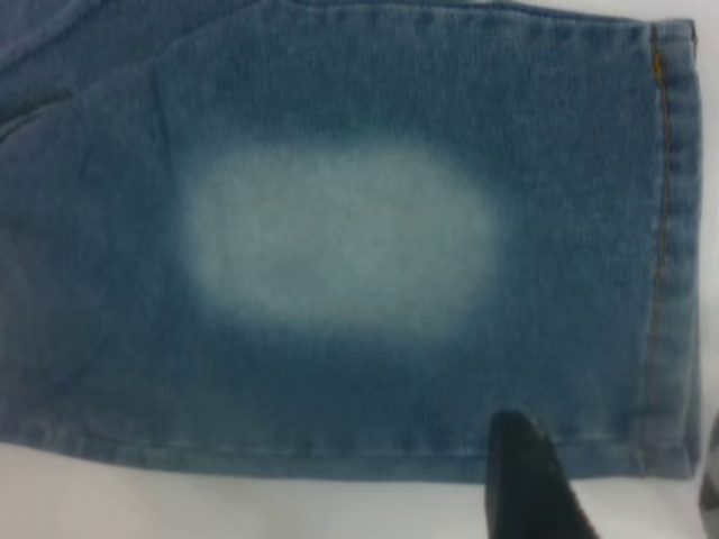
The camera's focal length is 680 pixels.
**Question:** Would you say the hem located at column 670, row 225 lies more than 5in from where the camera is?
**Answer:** yes

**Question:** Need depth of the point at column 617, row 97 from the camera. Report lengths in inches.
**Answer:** around 11.5in

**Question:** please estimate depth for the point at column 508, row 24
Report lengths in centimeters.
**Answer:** around 30.9cm

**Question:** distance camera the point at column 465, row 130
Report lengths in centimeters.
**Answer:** around 30.8cm

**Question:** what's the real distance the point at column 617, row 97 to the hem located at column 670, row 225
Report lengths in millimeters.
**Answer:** around 59mm

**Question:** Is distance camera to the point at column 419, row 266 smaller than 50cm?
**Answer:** yes

